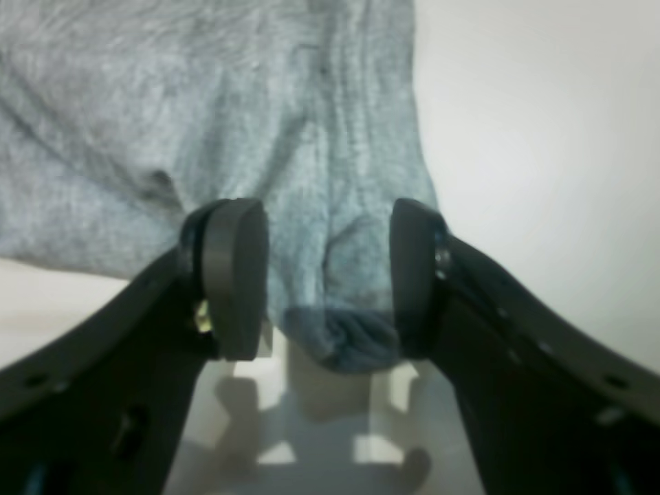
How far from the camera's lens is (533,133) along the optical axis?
0.130m

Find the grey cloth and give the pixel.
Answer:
(113,124)

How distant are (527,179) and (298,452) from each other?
0.127 metres

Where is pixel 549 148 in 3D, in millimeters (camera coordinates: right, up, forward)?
(78, 35, 130)

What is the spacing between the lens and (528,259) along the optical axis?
13.2 centimetres

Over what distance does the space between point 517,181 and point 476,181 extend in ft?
0.048

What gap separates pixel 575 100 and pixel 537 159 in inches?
0.97

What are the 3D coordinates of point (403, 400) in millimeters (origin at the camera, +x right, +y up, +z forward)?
(26, -55, 134)

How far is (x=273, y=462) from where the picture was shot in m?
0.134

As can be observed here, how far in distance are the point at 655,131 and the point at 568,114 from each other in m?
0.033

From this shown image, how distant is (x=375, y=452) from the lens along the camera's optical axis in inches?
5.29

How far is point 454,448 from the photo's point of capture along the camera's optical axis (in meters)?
0.135

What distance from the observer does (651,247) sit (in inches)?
5.14

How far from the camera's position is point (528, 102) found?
0.129 metres

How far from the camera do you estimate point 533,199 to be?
0.131 metres
